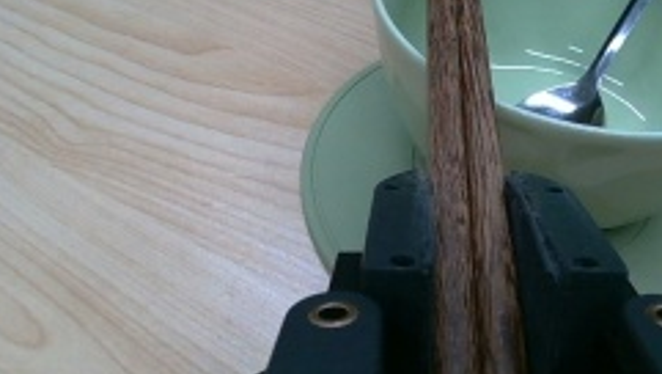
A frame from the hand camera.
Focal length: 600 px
Operator: is point (179, 350) nearer to camera compared to point (265, 144)
(yes/no)
Robot: Yes
Operator: is point (471, 127) nearer to camera compared to point (61, 78)
(yes/no)
Robot: Yes
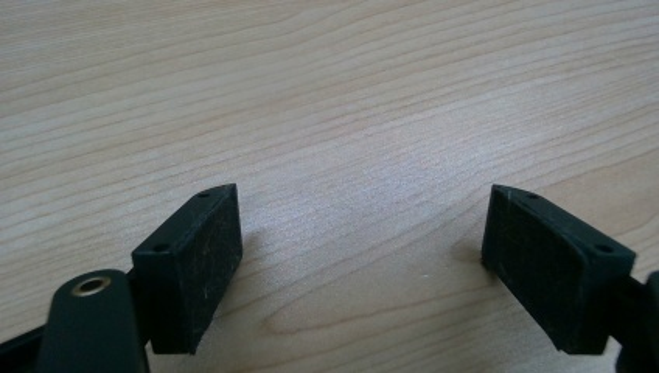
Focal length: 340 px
Operator: is point (73, 260) nearer to camera compared to point (538, 109)
(yes/no)
Robot: Yes
Operator: is point (536, 288) nearer to camera compared to point (526, 157)
(yes/no)
Robot: Yes
